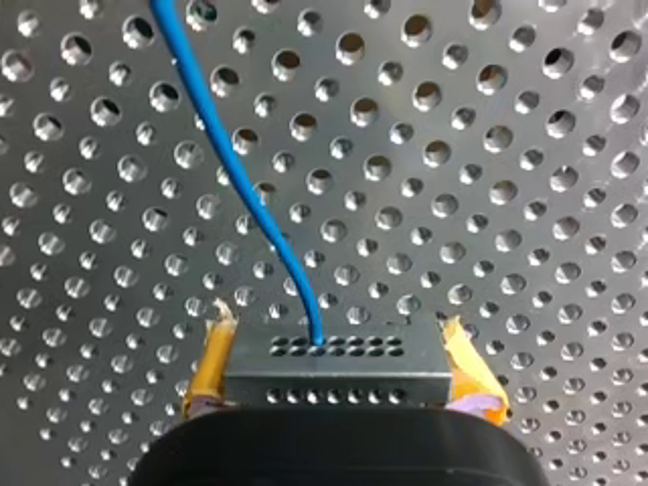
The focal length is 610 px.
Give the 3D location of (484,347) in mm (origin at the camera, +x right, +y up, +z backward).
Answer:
(66, -43, -249)

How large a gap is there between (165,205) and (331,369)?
0.407 ft

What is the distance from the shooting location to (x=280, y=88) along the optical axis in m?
0.193

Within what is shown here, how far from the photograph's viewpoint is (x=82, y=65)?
0.189 meters

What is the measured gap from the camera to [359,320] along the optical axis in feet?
0.800

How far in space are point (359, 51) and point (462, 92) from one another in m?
0.035

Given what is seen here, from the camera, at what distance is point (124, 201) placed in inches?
8.51

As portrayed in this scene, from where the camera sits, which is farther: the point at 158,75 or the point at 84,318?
the point at 84,318

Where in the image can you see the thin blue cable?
(237, 173)

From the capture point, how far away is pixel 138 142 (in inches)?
7.95

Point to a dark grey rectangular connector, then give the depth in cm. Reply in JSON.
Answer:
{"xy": [339, 375], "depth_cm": 10.9}

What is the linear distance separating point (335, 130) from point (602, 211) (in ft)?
0.327

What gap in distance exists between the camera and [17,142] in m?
0.202

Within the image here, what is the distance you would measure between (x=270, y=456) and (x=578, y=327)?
201 millimetres

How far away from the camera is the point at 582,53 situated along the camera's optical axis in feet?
0.617

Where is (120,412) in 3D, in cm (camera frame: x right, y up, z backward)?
(-9.0, -7.5, -26.8)

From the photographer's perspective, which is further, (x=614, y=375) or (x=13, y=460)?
(x=13, y=460)

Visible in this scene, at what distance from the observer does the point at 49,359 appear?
0.254 meters

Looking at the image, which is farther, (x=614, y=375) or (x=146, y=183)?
(x=614, y=375)
